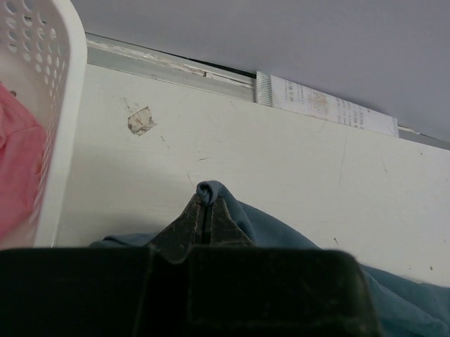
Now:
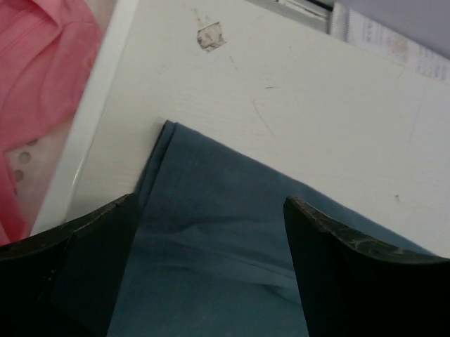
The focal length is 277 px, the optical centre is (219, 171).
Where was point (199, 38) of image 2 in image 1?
[129, 124]
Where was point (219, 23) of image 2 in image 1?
[147, 107]
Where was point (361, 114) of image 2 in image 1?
[292, 169]
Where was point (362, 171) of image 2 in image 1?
[299, 222]
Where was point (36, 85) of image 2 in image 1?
out of view
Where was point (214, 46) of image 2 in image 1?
[145, 129]
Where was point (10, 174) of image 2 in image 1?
out of view
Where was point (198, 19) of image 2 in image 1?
[127, 107]
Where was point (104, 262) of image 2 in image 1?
on the gripper
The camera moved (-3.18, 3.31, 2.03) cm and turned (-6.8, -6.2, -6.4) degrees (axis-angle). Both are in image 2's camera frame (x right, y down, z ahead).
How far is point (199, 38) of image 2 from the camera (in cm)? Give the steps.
In image 1: (129, 124)
Lens distortion: small
Without the rotation = (129, 124) rotated by (6.8, 6.2, 6.4) degrees = (167, 83)
Parallax in y = 83 - 38 = 45 px
Pixels from centre = 83 - 171 = -88 px
Depth = (focal length * move down - pixels from centre * move ahead) / parallax = (277 * 3.31 - (-88) * 2.03) / 45 = (916.87 - (-178.64)) / 45 = 1095.51 / 45 = 24.3 cm
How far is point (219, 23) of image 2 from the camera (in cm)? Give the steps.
In image 1: (147, 107)
Lens distortion: small
Without the rotation = (147, 107) rotated by (6.8, 6.2, 6.4) degrees = (186, 67)
Parallax in y = 67 - 23 = 44 px
Pixels from centre = 67 - 171 = -104 px
Depth = (focal length * move down - pixels from centre * move ahead) / parallax = (277 * 3.31 - (-104) * 2.03) / 44 = (916.87 - (-211.12)) / 44 = 1127.99 / 44 = 25.6 cm
